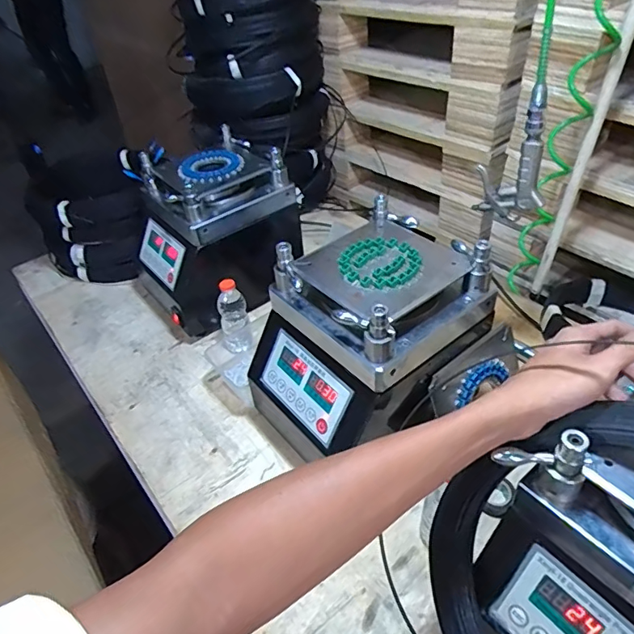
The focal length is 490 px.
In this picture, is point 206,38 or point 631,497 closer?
point 631,497

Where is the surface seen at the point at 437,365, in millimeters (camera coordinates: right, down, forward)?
(154, 62, 618)

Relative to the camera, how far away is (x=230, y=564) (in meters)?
0.302

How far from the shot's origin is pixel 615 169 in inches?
33.62

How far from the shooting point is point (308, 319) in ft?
2.029

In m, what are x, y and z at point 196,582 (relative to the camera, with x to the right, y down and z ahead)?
(-0.072, 0.158, 0.289)

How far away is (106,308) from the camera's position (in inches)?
41.11

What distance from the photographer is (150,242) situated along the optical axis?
95.1 cm

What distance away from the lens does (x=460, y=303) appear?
610mm

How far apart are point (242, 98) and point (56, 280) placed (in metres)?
0.610

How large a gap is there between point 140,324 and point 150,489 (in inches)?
14.82

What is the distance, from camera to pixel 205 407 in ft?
2.699

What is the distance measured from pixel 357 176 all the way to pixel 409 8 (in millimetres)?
498

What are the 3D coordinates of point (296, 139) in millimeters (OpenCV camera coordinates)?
(-50, -430, 1176)

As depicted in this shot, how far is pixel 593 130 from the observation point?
2.481ft

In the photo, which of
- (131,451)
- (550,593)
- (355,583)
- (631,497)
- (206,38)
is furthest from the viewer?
(206,38)

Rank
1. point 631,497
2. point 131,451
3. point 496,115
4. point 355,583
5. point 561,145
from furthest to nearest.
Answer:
point 496,115, point 561,145, point 131,451, point 355,583, point 631,497

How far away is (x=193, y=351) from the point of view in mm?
929

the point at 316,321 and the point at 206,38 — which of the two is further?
the point at 206,38

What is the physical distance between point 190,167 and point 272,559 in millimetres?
772

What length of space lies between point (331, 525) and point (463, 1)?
96.5 cm

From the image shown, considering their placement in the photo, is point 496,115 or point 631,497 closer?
point 631,497

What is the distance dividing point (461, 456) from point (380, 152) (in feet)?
3.447
